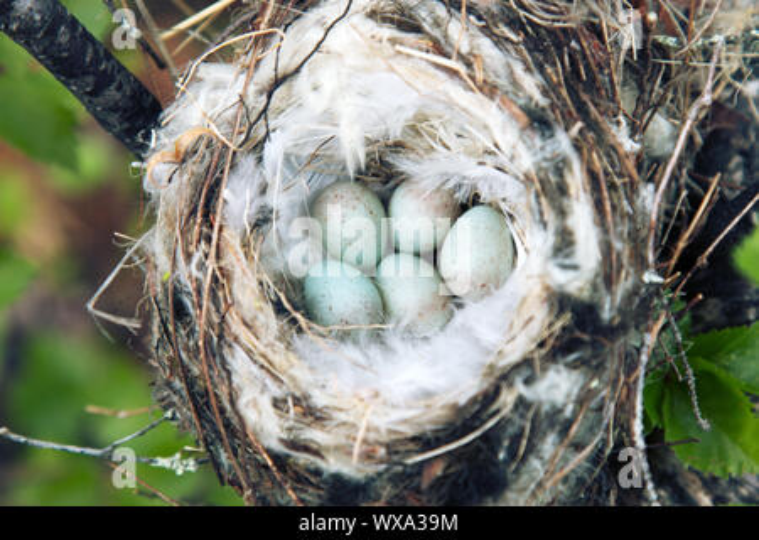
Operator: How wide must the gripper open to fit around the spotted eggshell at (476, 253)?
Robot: Somewhere near 1.5 cm.
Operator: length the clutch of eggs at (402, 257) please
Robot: About 4.5 cm.
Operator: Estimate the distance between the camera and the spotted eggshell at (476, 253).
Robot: 20.1 cm, roughly.
